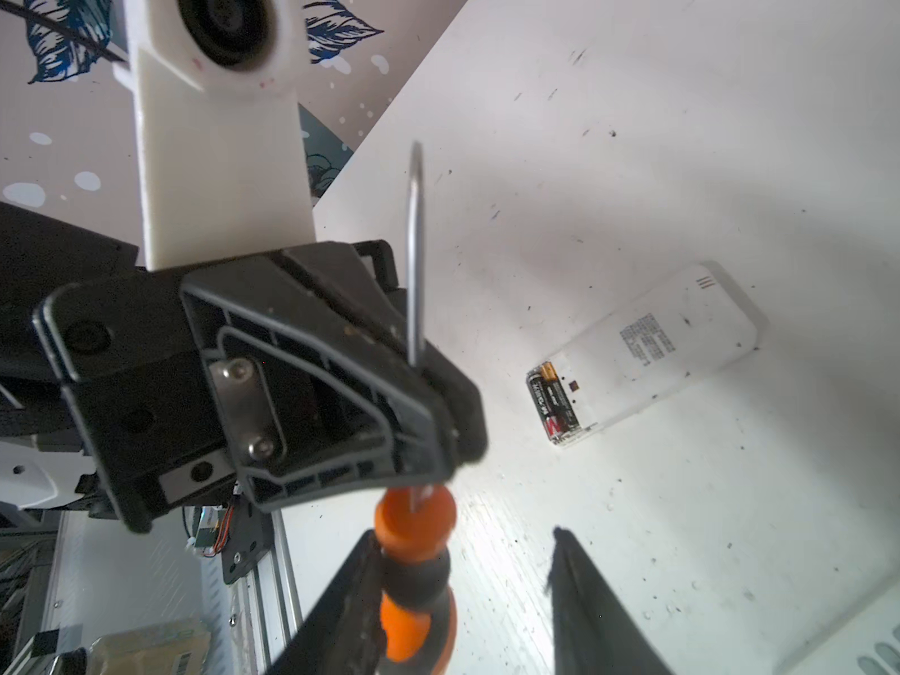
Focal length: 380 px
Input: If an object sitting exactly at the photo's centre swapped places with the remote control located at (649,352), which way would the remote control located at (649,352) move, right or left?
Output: left
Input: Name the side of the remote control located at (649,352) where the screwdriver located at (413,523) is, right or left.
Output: left
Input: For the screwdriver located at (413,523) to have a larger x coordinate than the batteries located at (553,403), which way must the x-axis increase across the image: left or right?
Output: left
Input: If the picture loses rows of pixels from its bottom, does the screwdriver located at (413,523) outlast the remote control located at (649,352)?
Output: no
